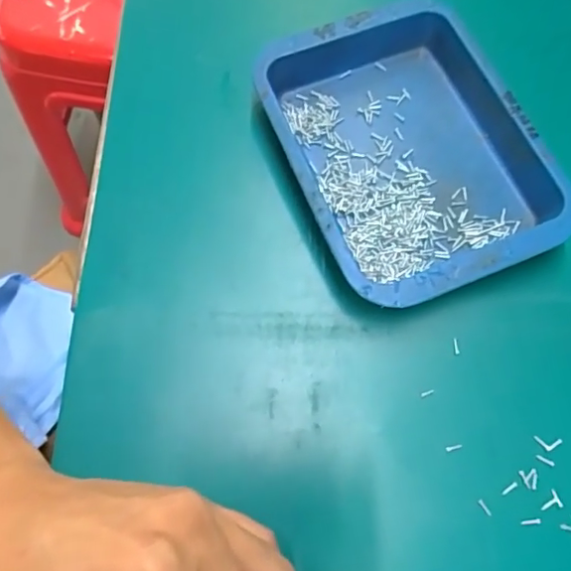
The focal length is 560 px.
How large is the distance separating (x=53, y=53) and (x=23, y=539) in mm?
611

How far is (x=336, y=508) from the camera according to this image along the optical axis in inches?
9.73

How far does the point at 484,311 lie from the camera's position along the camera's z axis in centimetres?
26.7

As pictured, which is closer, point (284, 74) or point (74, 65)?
point (284, 74)

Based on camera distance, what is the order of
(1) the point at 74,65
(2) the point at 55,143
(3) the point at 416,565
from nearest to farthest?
(3) the point at 416,565
(1) the point at 74,65
(2) the point at 55,143

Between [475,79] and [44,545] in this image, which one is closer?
[44,545]

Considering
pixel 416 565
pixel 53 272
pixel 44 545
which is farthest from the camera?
pixel 53 272

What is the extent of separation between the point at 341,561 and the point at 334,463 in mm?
40

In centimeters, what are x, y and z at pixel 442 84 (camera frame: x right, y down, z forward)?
(8.7, -11.1, 30.5)

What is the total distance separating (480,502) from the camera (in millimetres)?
243

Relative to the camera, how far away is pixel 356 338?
10.44 inches

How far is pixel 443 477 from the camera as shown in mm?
246

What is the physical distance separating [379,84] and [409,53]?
0.027 metres

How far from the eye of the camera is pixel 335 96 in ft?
1.003

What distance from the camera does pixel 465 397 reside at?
0.842 feet

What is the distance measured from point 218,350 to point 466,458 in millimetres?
122

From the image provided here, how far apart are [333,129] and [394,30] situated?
0.066 m

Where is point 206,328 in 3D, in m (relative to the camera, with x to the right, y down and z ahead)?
(-0.038, 0.020, 0.270)

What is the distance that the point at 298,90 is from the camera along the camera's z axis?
0.307 m

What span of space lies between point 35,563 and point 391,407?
0.150 meters

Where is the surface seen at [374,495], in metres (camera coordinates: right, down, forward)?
(0.039, 0.091, 0.246)

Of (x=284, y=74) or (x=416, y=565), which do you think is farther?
(x=284, y=74)

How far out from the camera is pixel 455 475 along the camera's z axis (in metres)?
0.246
